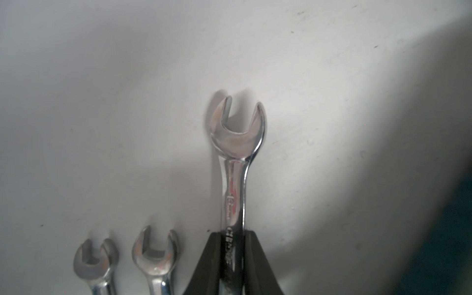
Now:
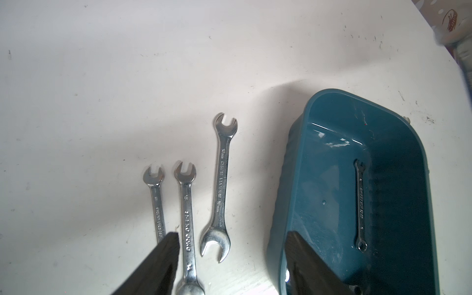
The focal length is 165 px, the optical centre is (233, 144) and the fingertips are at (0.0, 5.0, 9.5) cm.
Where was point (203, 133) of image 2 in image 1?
[189, 152]
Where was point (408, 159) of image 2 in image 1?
out of view
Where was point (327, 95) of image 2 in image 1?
out of view
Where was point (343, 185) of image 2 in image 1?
out of view
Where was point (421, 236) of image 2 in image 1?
out of view
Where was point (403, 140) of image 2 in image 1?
out of view
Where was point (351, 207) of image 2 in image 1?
out of view
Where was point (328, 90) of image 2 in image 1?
out of view
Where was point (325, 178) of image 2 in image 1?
out of view
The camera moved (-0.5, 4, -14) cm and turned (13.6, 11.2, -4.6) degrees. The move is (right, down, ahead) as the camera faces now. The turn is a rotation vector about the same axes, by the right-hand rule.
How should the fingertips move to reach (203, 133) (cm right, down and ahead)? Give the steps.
Same point in image 1: (189, 152)
Lens distortion: small
Without the rotation = (189, 152) rotated by (-13.6, -11.2, 4.6) degrees = (147, 189)
Shift in x = 147 − 203 = -56 px
Pixels from centre = 147 − 233 = -86 px
Depth = (focal length × move right − pixels from centre × move ahead) / shift = (165 × (-0.5) − (-86) × (-14)) / (-56) = (-82.5 − 1204) / (-56) = -1286.5 / (-56) = 23.0 cm
Right of the camera = (x − centre x) × depth / focal length = (203 − 233) × 23.0 / 165 = -4.2 cm
Down from the camera = (y − centre y) × depth / focal length = (133 − 144) × 23.0 / 165 = -1.5 cm
From the fingertips = (right, down, depth) − fingertips = (-4.2, -1.5, 23.0) − (0.0, 5.0, 9.5) = (-4.2, -6.5, 13.5) cm
Would closing now pinch that exact spot? no
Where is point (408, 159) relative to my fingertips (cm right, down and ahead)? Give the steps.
Same point in image 1: out of view, so can't triangulate
Estimated depth ≈ 21.2 cm
Right of the camera = (x − centre x) × depth / focal length = (408 − 233) × 21.2 / 165 = 22.5 cm
Down from the camera = (y − centre y) × depth / focal length = (159 − 144) × 21.2 / 165 = 1.9 cm
From the fingertips = (right, down, depth) − fingertips = (22.5, 1.9, 21.2) − (0.0, 5.0, 9.5) = (22.5, -3.1, 11.7) cm
Would closing now pinch that exact spot? no
